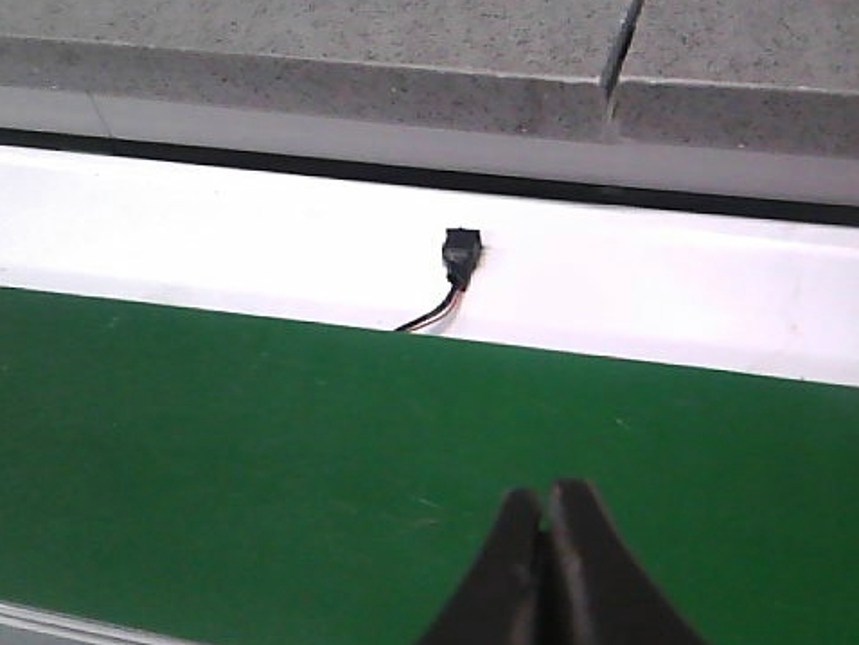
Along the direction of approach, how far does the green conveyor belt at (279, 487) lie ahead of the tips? About 0.204m.
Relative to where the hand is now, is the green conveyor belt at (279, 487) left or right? Hmm, left.
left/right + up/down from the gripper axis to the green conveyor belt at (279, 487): The gripper should go 0.107m to the left and 0.115m down.
